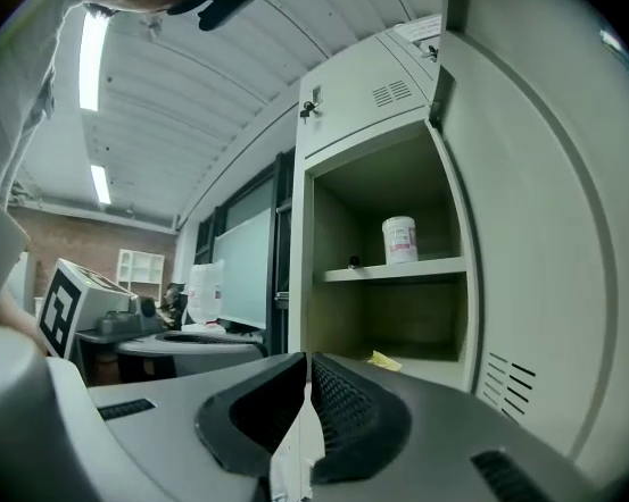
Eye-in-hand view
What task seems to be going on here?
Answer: A gripper seems to be working near an open locker, perhaps to pick up or put away items on its shelves.
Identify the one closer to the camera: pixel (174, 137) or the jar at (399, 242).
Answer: the jar at (399, 242)
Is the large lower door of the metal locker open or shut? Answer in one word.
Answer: Open
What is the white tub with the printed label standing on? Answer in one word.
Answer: Shelf
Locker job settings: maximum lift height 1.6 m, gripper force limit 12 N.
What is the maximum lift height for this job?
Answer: 1.6 m
